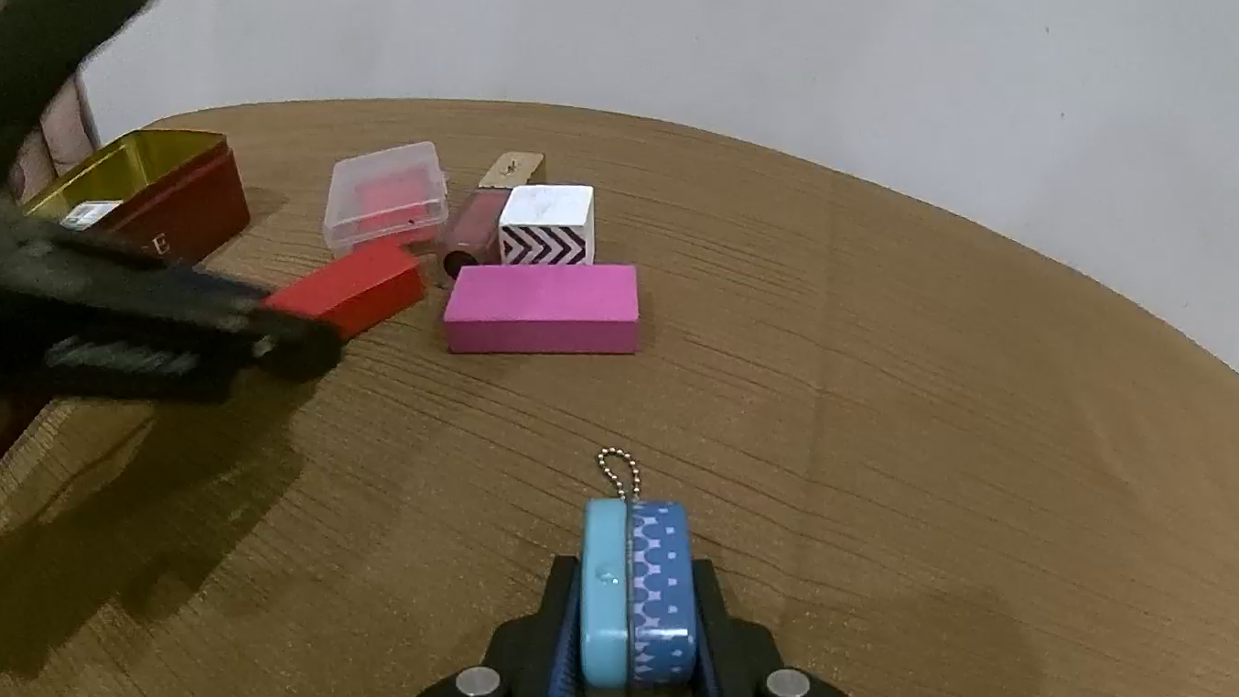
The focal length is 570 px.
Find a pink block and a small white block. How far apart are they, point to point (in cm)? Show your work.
Pink block: at (503, 306), depth: about 17.2 cm
Small white block: at (544, 220), depth: about 17.9 cm
Gap across the image: about 3.3 cm
Depth gap = 17.9 - 17.2 = 0.7 cm
Distance = sqrt(gap across the image^2 + depth gap^2) = sqrt(3.3^2 + 0.7^2) = 3.4 cm
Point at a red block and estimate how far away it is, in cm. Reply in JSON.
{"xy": [366, 286], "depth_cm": 17.6}
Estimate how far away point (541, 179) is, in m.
0.240
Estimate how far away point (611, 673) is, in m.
0.094
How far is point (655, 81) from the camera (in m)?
0.307
